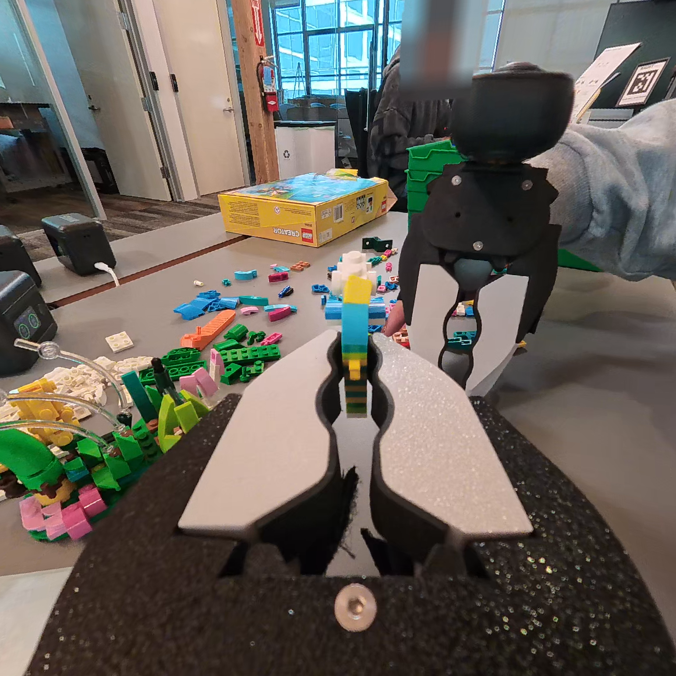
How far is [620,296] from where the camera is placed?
0.391m

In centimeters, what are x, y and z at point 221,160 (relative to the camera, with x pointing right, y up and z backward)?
(-148.9, 225.0, -481.9)

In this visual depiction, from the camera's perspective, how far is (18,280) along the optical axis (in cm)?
29.9

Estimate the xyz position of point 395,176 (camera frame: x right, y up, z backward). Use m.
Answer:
(0.294, 0.791, -1.816)

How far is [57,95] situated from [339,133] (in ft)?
10.254

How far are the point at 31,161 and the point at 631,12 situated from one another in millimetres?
6323

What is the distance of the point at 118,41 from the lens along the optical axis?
3.741 metres

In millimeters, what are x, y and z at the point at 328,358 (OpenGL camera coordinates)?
(-2, -7, -111)

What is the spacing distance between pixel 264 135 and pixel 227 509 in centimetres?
399.6

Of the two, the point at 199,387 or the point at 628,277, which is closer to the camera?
the point at 199,387

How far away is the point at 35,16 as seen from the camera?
12.237 ft

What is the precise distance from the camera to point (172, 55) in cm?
399.0

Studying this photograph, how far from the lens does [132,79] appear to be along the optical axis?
3869mm

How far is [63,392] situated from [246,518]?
0.261 metres

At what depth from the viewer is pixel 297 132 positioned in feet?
14.404

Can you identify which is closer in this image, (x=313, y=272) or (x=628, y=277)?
(x=628, y=277)

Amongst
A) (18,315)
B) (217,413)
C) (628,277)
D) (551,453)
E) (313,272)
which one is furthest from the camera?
(313,272)

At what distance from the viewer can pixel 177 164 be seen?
4242 millimetres

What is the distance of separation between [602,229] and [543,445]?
17.6 centimetres

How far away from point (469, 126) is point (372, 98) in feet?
7.417

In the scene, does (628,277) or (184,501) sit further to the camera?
(628,277)

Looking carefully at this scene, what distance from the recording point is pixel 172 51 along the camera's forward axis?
3981 millimetres

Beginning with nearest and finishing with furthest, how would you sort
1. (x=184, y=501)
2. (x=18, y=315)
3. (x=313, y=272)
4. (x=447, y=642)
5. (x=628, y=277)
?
1. (x=447, y=642)
2. (x=184, y=501)
3. (x=18, y=315)
4. (x=628, y=277)
5. (x=313, y=272)
